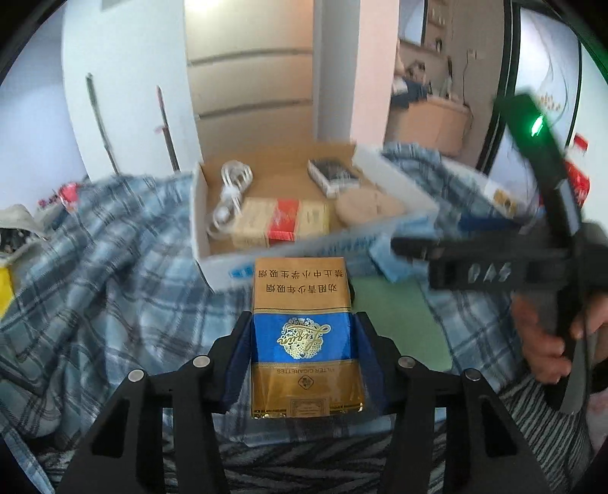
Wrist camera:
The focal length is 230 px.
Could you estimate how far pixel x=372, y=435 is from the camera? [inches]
Estimated at 4.0 in.
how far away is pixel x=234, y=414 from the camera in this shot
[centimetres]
That's 11.7 cm.
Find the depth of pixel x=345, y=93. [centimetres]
That's 102.0 cm.
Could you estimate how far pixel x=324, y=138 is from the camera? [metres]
About 1.436 m from the camera.
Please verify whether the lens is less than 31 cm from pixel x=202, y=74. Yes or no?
no
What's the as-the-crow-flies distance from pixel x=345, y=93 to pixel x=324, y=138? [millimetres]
About 432 mm, straight-line.
